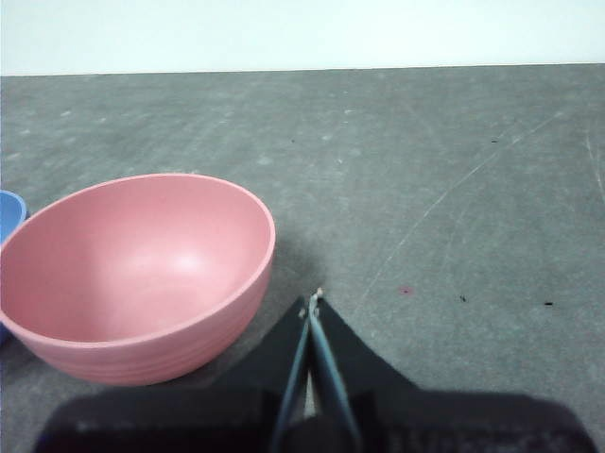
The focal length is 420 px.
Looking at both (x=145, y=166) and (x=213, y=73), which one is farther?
(x=213, y=73)

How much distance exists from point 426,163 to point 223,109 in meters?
0.307

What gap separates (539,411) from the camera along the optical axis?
55 millimetres

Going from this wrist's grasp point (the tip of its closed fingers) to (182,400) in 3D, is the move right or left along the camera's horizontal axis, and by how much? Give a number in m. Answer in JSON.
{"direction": "left", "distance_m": 0.017}

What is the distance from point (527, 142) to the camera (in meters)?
0.460

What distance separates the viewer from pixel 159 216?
0.996 ft

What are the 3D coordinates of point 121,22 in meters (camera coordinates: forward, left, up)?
(0.728, 0.321, 0.346)

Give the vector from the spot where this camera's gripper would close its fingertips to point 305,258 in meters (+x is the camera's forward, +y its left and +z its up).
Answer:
(0.196, 0.003, 0.000)

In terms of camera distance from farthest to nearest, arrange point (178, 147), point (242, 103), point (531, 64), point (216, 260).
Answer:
1. point (531, 64)
2. point (242, 103)
3. point (178, 147)
4. point (216, 260)

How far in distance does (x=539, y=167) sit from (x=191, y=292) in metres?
0.342

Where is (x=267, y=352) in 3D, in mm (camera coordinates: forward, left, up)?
(93, 9, -28)

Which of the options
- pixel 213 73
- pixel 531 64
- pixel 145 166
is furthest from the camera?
pixel 213 73

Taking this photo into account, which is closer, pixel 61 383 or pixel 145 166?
pixel 61 383

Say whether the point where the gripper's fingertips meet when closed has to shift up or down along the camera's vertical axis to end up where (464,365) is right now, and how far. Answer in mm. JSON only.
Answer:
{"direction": "down", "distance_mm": 54}

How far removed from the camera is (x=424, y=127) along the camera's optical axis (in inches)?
20.01

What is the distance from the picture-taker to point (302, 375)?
0.108 m

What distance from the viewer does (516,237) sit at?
0.332 meters

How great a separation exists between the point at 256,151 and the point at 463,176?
0.226 metres

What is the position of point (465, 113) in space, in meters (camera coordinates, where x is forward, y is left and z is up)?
(0.534, -0.194, 0.140)

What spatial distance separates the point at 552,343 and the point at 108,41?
80.6cm

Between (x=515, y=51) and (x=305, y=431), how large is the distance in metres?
0.740

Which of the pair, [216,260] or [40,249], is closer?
[40,249]

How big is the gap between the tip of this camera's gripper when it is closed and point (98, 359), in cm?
10.5

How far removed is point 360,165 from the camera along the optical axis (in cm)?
44.4

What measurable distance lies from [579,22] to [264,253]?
664 millimetres

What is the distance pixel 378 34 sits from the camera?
0.687 meters

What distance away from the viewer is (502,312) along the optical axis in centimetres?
27.3
